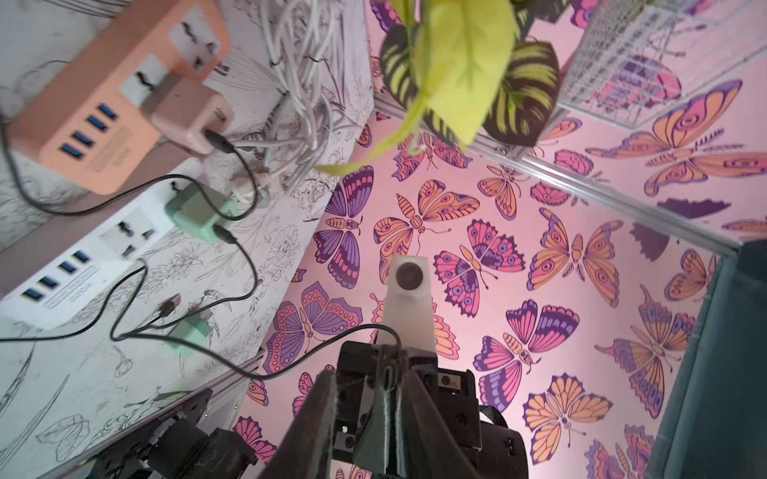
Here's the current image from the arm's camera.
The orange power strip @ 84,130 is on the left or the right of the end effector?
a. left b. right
a. left
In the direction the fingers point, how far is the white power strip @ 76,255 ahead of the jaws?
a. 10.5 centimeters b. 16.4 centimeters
a. 10.5 centimeters
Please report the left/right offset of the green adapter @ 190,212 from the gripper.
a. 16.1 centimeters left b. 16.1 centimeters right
a. 16.1 centimeters left
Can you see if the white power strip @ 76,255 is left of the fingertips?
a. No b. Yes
b. Yes
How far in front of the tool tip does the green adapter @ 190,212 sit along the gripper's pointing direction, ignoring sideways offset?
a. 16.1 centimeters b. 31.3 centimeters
a. 16.1 centimeters
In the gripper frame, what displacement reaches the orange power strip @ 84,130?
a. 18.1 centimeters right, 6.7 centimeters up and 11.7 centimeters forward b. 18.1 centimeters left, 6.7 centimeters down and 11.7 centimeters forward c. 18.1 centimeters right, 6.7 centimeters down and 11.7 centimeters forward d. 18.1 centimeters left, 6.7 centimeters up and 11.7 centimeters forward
d. 18.1 centimeters left, 6.7 centimeters up and 11.7 centimeters forward
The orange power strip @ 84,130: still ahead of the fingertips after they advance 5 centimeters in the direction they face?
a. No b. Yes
b. Yes
